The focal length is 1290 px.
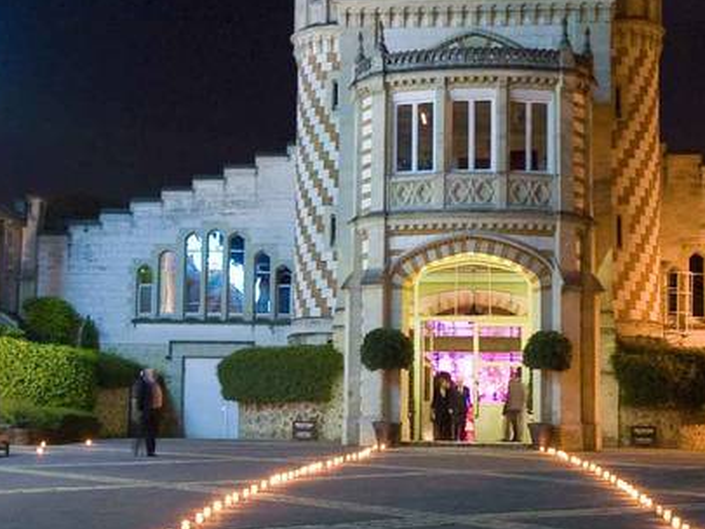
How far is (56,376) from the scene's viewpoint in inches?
1385

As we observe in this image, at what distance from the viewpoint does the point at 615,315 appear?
125ft

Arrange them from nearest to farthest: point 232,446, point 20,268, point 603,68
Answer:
1. point 232,446
2. point 603,68
3. point 20,268

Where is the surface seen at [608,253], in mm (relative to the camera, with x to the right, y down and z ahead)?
(7251, -316, 37021)

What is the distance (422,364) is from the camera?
3332 cm

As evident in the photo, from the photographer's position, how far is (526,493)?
1725cm

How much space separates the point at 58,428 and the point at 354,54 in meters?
13.9

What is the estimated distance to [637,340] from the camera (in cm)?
3728

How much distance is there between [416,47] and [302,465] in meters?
17.9

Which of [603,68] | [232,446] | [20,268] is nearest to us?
[232,446]

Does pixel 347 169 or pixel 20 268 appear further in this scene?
pixel 20 268

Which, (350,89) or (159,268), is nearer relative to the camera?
(350,89)

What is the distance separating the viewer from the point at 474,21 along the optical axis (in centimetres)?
3760

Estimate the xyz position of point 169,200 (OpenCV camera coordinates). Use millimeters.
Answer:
(-6342, -2202, 44401)

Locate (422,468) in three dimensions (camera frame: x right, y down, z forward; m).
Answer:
(1.20, 3.54, 22.32)

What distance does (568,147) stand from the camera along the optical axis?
107 ft

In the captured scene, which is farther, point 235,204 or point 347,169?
point 235,204

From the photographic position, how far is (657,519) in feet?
46.2

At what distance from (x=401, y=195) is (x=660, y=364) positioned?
9.00 m

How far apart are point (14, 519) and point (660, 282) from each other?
29992 mm

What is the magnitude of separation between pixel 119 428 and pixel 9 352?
609 centimetres

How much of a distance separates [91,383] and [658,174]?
18.3 metres

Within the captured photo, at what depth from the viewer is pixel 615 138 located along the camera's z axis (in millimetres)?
38541
